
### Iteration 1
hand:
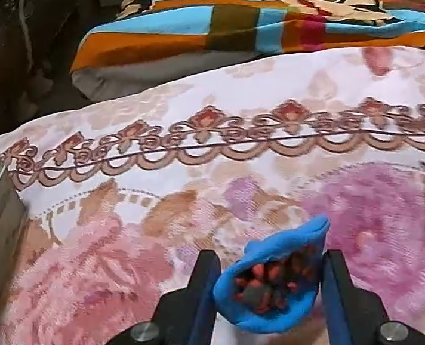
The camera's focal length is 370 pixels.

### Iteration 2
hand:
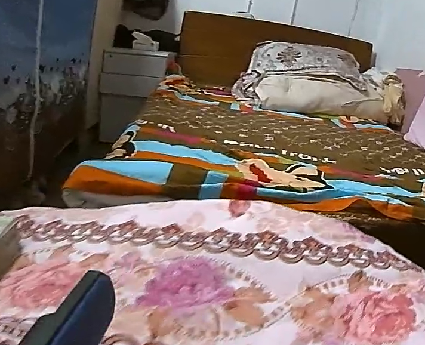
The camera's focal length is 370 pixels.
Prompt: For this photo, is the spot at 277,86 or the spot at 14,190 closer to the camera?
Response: That's the spot at 14,190.

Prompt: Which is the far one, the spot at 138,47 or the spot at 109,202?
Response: The spot at 138,47 is more distant.

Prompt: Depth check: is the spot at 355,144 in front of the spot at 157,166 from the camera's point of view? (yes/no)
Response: no

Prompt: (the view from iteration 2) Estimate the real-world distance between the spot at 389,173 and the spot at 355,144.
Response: About 39.6 centimetres.

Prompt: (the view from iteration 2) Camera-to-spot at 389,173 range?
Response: The depth is 111.9 centimetres.

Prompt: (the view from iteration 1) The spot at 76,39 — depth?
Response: 151.5 centimetres, roughly.

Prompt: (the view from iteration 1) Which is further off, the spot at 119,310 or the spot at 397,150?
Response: Farther: the spot at 397,150

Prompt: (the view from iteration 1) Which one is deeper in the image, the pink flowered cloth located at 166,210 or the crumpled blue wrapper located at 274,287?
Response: The farther one is the pink flowered cloth.

